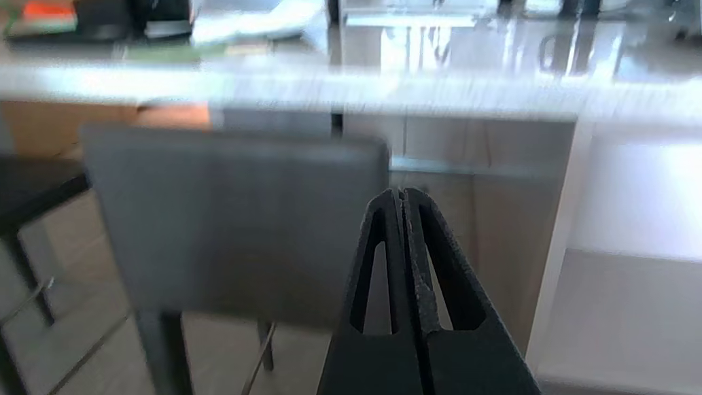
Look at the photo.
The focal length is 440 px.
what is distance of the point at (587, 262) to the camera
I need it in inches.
31.1 inches.
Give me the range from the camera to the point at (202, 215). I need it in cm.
51.9 centimeters.
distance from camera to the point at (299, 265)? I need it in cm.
51.4 centimeters.
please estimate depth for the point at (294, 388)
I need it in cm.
112.7 centimeters.
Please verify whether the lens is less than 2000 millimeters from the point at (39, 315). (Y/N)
Y.
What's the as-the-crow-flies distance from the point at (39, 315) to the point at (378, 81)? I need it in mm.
1518 millimeters.
